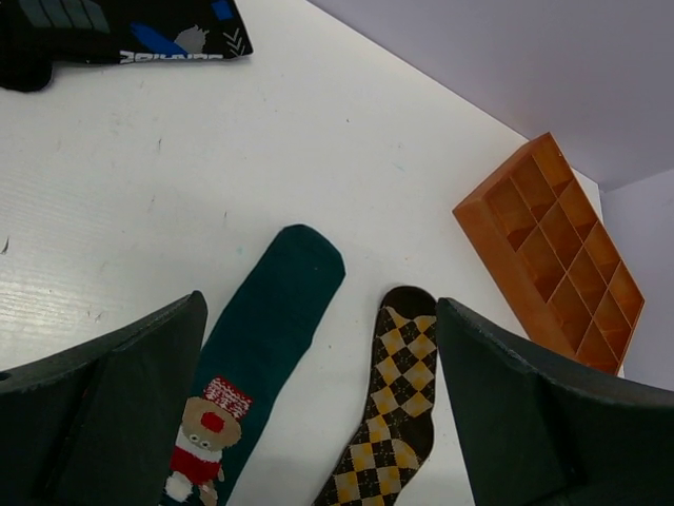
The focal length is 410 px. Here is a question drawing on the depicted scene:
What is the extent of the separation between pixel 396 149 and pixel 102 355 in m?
0.494

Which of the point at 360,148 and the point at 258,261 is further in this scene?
the point at 360,148

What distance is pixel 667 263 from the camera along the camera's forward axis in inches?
28.96

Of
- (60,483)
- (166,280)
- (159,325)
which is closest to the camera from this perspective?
(60,483)

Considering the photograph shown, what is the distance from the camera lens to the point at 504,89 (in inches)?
24.66

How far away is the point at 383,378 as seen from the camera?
0.431 metres

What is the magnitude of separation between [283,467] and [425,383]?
0.558 feet

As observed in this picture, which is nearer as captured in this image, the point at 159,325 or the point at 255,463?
the point at 159,325

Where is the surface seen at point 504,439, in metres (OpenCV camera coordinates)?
(0.037, 0.039, 0.088)

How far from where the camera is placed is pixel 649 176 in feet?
2.622

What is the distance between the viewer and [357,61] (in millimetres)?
537

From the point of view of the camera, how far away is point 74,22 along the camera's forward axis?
337mm

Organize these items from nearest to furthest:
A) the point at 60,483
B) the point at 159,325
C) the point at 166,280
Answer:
the point at 60,483 < the point at 159,325 < the point at 166,280

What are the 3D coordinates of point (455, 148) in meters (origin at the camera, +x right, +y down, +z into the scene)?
(0.177, -0.158, 0.606)

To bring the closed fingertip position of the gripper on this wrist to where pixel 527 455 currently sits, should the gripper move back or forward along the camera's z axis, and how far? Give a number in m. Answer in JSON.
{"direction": "back", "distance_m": 0.071}

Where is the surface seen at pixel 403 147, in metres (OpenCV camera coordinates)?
(0.091, -0.144, 0.545)

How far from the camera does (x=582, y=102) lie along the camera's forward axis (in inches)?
25.10

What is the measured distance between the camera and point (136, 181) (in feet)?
1.156

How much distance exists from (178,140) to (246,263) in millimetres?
130

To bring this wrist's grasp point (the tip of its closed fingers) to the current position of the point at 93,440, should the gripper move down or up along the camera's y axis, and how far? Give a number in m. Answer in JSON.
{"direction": "down", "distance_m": 0.019}

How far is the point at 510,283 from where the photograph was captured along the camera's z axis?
22.21 inches

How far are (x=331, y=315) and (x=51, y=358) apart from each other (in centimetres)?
34.5

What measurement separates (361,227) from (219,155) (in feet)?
0.569

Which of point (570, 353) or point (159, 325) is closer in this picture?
point (159, 325)

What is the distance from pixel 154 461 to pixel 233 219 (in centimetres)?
30.1

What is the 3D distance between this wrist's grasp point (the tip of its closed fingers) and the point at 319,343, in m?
0.270

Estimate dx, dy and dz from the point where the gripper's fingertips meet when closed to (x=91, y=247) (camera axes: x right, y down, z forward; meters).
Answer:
(-0.186, -0.024, 0.173)
